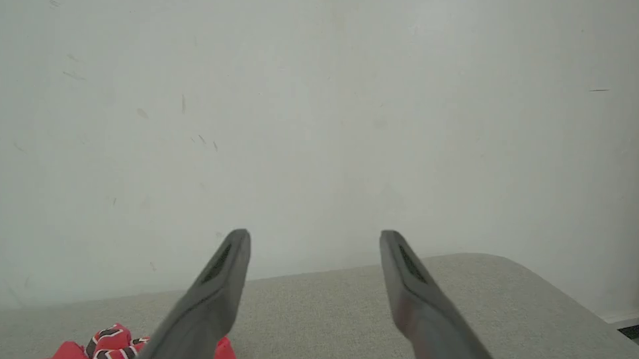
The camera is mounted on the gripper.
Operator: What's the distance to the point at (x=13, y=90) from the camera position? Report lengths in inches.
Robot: 18.1
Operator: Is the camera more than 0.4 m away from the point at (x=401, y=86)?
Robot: yes
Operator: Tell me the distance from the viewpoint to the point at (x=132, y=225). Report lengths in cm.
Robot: 54.5
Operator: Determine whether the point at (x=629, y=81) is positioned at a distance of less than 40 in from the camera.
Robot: yes
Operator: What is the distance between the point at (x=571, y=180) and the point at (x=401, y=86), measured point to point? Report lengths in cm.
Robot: 37.9
